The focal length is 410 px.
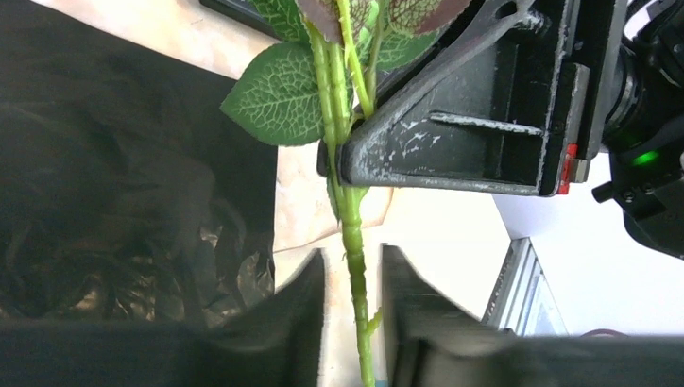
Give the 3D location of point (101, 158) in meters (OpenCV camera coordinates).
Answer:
(-0.132, -0.019, 0.229)

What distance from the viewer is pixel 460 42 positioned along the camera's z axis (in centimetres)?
13.7

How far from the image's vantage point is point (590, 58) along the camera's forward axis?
0.151 metres

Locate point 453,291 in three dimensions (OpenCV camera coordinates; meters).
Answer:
(0.134, 0.118, 0.485)

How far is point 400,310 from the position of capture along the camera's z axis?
0.298 ft

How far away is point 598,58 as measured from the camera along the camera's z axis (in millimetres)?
149

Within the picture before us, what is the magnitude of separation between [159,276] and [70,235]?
0.050 m

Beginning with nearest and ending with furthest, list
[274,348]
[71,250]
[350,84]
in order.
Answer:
[274,348] → [350,84] → [71,250]

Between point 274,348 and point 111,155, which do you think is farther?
point 111,155

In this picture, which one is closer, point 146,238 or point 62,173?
point 62,173

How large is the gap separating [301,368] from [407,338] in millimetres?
22

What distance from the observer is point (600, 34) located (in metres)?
0.148

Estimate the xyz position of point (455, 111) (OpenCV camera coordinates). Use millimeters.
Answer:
(40, -29, 143)

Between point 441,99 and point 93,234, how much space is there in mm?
190

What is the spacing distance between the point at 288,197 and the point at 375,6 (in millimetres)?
237

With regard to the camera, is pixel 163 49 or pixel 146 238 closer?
pixel 146 238

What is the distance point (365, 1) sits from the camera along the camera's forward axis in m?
0.100

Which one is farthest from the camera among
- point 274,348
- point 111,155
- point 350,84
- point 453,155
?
point 111,155

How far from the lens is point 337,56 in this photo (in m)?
0.108

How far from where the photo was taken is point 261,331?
0.072 m

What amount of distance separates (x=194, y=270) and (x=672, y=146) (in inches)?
10.91

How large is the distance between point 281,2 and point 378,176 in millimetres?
58

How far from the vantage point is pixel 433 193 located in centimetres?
50.0
